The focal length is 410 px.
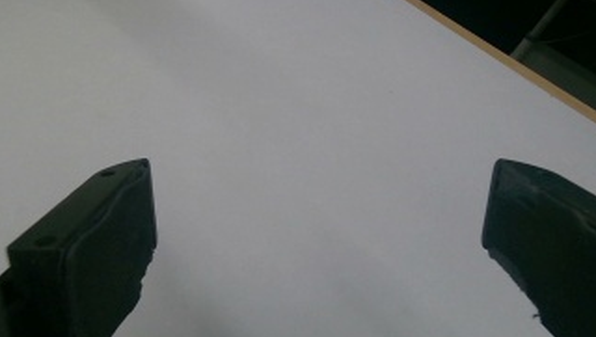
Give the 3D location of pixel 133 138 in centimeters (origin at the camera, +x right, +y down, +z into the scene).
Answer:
(-7.4, -1.3, 17.8)

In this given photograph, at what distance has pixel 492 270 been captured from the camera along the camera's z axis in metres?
0.198

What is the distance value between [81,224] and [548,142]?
334 millimetres

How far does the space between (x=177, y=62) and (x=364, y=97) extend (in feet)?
0.391

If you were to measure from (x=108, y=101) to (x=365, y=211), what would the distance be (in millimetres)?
133

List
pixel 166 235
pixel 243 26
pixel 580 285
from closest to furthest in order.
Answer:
pixel 580 285 < pixel 166 235 < pixel 243 26

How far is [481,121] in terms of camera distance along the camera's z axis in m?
0.296

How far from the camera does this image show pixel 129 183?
0.083m

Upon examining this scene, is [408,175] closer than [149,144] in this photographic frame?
No

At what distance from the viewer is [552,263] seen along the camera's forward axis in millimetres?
75

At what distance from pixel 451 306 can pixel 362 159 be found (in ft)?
0.277

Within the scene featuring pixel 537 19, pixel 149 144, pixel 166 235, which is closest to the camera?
pixel 166 235

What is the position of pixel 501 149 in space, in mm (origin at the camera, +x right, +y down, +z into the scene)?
(138, -13, 278)

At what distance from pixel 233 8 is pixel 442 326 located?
0.244 metres

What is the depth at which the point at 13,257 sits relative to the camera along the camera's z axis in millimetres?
59

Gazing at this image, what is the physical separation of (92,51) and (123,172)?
0.156 meters

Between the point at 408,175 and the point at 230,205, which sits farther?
the point at 408,175

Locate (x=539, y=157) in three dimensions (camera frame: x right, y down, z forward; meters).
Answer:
(0.169, -0.008, 0.288)

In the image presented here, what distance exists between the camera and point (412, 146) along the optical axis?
247mm

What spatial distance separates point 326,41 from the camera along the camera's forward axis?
30.4 centimetres

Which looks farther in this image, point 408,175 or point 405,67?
point 405,67

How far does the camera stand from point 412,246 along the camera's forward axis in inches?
7.53

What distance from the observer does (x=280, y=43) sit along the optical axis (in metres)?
0.278
